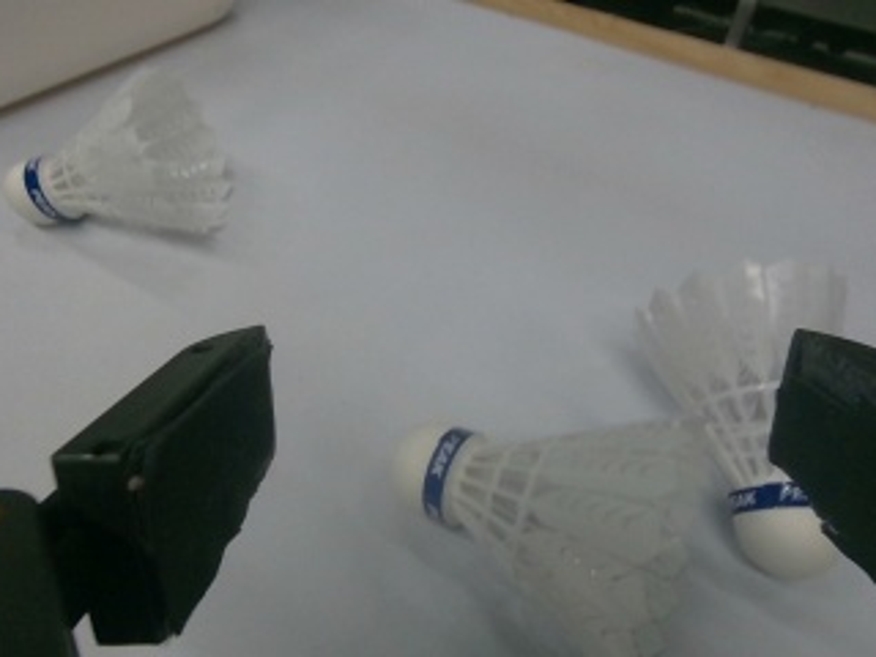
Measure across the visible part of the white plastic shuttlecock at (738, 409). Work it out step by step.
Real size: about 7.4 cm
Edges: (734, 533), (743, 265)
Size in pixels = sqrt((743 - 734)^2 + (533 - 265)^2) = 268 px
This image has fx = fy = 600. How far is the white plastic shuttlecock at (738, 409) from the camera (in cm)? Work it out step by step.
Depth = focal length * real size / size in pixels = 600 * 7.4 / 268 = 16.6 cm
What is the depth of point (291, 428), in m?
0.191
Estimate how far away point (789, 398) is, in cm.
8.7
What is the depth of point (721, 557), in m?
0.170
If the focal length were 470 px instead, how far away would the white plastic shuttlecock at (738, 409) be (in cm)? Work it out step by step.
Depth = focal length * real size / size in pixels = 470 * 7.4 / 268 = 13.0 cm
